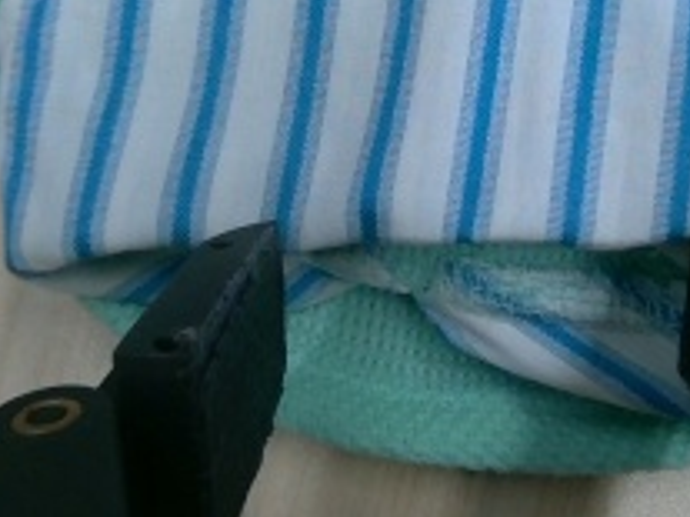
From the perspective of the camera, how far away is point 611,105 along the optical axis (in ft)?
0.314

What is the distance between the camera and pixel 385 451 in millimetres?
118

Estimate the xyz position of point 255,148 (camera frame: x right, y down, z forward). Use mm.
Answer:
(-13, -16, 109)

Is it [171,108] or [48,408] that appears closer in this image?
[48,408]

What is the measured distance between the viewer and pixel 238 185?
10.5 centimetres

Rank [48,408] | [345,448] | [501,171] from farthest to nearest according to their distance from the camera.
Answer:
1. [345,448]
2. [501,171]
3. [48,408]

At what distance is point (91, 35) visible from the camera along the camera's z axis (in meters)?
0.115

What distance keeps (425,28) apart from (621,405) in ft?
0.214

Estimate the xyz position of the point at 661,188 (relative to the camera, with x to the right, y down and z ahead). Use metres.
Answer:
(0.042, -0.009, 0.092)

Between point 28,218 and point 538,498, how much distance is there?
9.3 centimetres

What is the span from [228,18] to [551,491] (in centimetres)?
9.2

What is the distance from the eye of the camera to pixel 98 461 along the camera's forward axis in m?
0.062

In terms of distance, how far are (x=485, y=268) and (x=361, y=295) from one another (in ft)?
0.077

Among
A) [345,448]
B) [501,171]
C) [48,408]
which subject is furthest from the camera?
[345,448]

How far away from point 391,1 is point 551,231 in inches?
1.61

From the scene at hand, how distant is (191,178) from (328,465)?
52 millimetres

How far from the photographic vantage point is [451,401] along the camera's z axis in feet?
0.388

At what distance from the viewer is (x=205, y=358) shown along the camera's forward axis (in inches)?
2.78

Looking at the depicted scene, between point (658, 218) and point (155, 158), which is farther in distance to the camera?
point (155, 158)

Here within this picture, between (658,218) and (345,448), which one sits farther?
(345,448)

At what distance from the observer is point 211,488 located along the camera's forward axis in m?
0.072

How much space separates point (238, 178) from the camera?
0.106 m

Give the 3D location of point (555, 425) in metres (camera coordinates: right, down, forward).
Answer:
(0.034, 0.027, 0.115)
